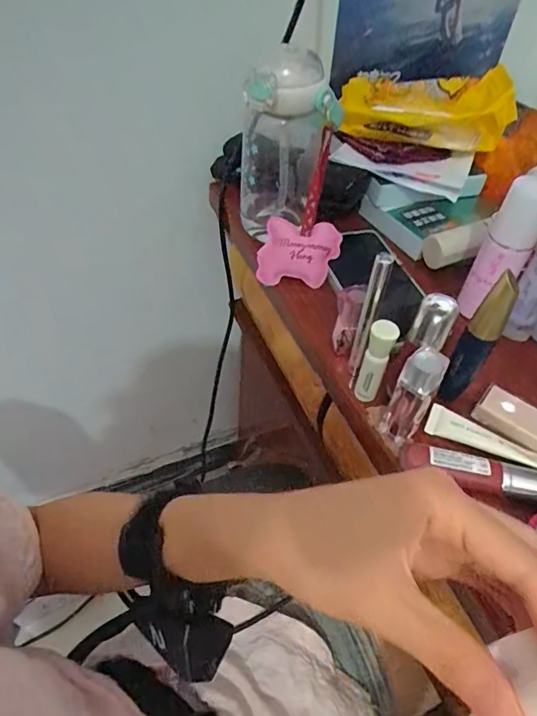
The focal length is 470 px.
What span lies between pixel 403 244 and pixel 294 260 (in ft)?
0.428

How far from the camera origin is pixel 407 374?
0.986 ft

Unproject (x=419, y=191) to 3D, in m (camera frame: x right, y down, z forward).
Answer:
(0.162, -0.179, 0.502)

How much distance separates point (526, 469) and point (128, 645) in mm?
348

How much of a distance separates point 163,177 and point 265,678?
56.0 cm

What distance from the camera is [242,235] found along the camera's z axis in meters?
0.566

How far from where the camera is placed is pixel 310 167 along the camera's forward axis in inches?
17.68

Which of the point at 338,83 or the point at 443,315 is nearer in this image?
the point at 443,315

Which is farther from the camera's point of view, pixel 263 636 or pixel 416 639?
pixel 263 636

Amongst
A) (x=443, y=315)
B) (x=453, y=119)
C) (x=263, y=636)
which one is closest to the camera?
(x=443, y=315)

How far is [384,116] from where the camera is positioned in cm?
51.5

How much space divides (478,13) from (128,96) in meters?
0.489

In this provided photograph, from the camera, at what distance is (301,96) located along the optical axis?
0.399 m

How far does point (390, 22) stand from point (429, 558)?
0.589m

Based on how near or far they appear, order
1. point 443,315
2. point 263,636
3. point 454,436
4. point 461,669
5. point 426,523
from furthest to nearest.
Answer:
point 263,636, point 454,436, point 443,315, point 426,523, point 461,669

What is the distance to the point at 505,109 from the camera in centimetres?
48.6

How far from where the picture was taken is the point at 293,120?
0.403m

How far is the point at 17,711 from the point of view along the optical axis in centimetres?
22.6

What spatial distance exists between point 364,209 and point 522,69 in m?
0.391

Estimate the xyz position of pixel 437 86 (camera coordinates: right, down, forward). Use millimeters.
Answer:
(200, -322, 556)

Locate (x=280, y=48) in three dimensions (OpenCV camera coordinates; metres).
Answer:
(0.010, -0.269, 0.406)

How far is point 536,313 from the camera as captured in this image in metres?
0.402

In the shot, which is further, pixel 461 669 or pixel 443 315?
pixel 443 315
